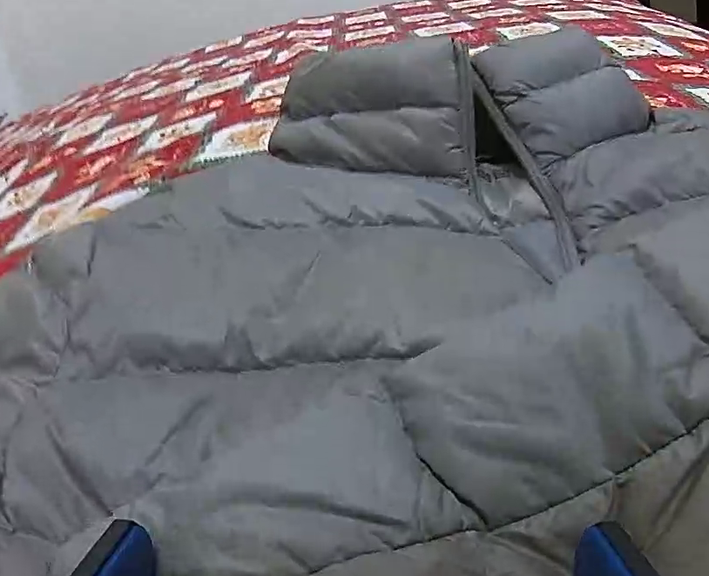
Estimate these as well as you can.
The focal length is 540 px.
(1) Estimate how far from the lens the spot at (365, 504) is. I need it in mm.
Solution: 108 mm
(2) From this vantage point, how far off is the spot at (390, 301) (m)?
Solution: 0.167 m
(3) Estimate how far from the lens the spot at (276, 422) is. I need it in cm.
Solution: 13.3 cm
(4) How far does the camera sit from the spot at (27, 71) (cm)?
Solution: 192.1 cm
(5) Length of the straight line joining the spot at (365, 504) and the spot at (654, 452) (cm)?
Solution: 6.9 cm
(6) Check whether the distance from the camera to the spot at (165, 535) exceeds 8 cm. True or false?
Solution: True
